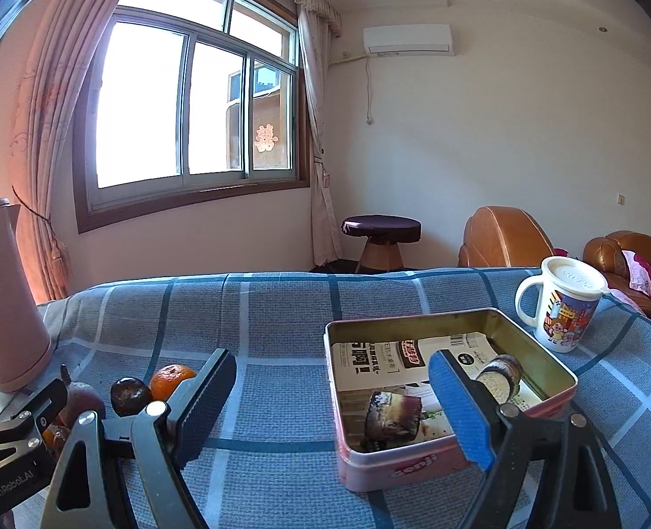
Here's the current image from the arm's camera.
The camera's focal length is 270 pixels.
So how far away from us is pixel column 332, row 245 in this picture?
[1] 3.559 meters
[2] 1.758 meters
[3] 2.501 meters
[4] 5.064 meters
[3]
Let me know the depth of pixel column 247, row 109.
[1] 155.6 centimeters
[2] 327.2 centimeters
[1]
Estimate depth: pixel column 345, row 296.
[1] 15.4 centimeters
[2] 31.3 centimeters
[2]
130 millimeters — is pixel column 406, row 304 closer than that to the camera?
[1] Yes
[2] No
[2]
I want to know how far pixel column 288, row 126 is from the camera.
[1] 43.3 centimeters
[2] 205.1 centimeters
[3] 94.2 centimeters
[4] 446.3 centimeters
[2]
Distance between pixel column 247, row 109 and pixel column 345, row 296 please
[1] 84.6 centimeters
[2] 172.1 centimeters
[2]
